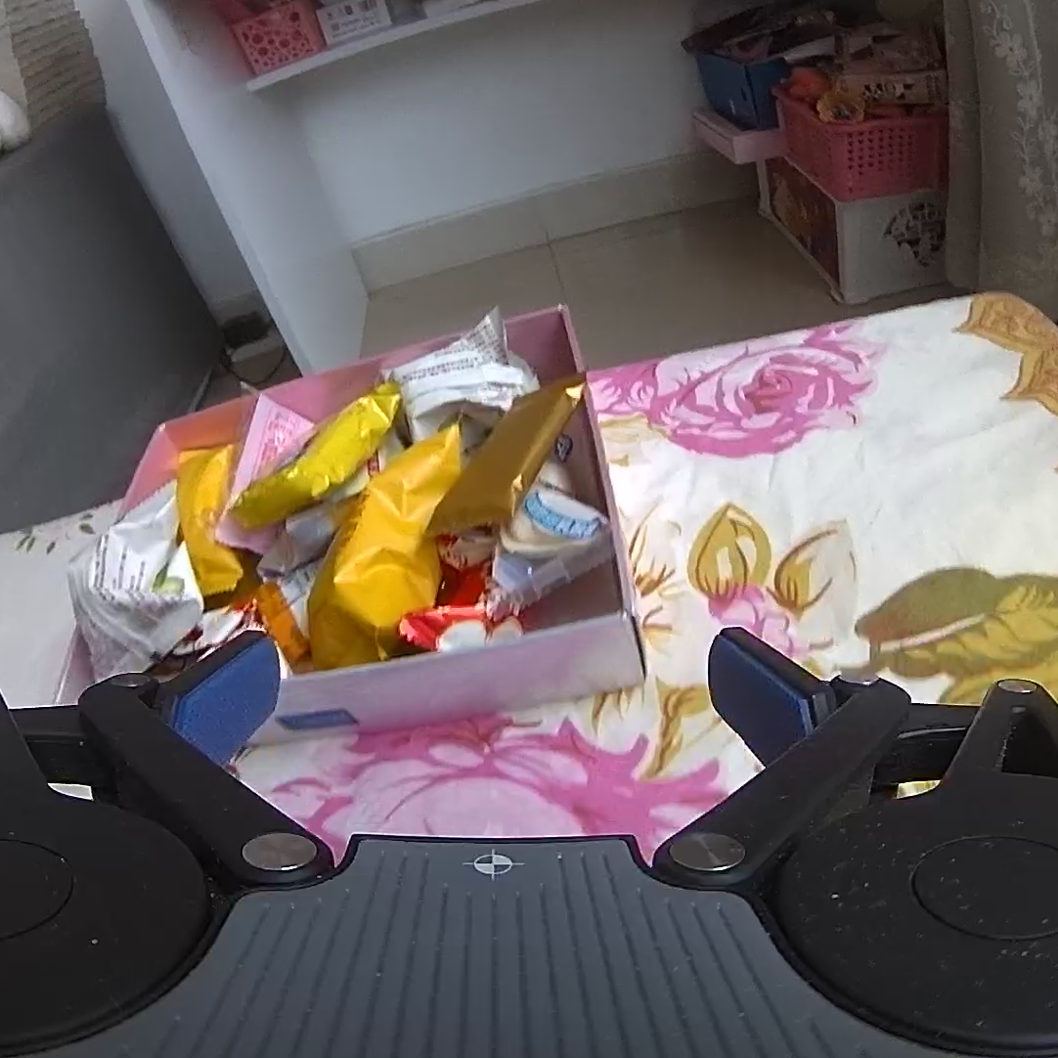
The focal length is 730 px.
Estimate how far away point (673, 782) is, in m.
0.22
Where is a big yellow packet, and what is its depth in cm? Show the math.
Location: (382, 561)
Endpoints: (339, 530), (440, 567)
Span in pixels = √((440 − 339)² + (567 − 530)²) = 108 px
Physical span ≈ 4.1 cm
Distance from the camera = focal length × physical span ÷ span in pixels = 730 × 4.1 ÷ 108 = 27.7 cm
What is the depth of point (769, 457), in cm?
31.5
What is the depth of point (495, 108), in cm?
104.8
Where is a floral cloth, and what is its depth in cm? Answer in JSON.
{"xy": [925, 499], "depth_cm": 27.2}
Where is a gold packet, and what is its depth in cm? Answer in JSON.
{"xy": [512, 455], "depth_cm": 28.3}
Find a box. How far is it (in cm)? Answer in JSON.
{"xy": [578, 644], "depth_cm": 23.2}
